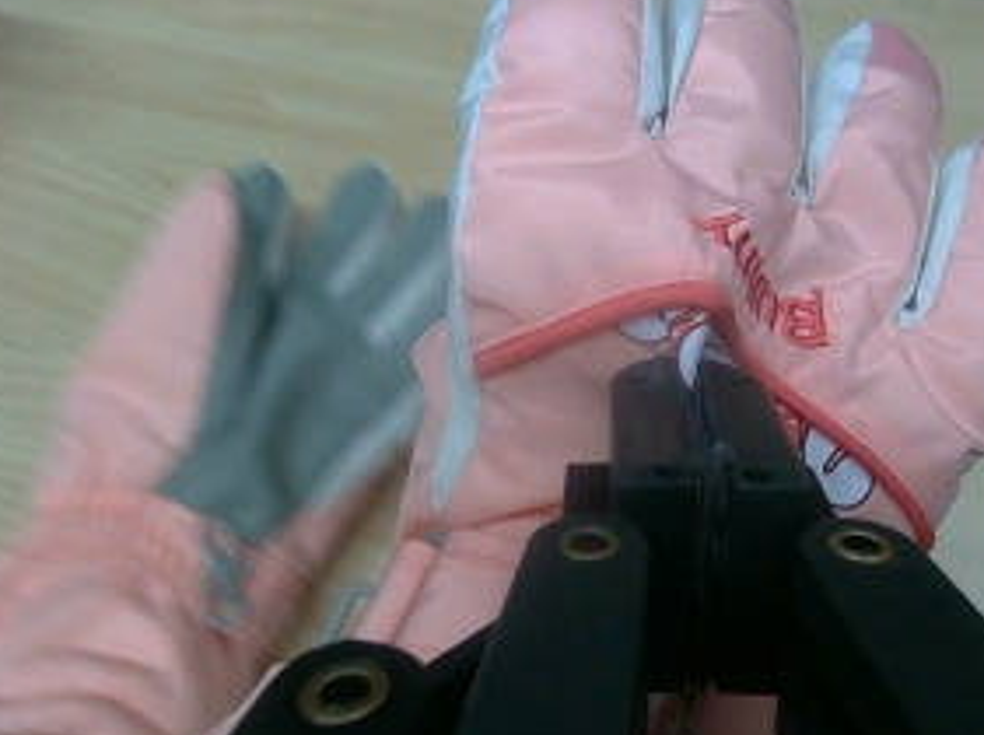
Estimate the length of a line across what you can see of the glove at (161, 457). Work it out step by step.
Actual size ≈ 9.0 cm
Edges: (70, 390), (317, 574)
Apparent size = sqrt((317 - 70)^2 + (574 - 390)^2) = 308 px
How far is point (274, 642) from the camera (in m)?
0.204
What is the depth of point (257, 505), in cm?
20.3
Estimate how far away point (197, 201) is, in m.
0.226
